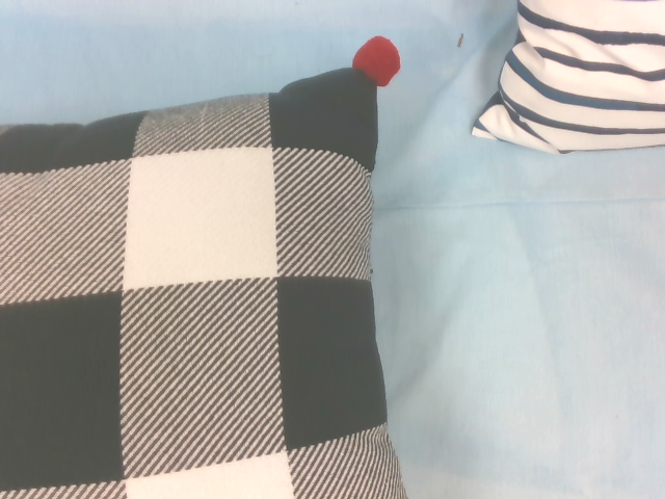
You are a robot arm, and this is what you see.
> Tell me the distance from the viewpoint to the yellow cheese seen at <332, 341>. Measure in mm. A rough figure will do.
No yellow cheese in view
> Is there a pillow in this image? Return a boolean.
True
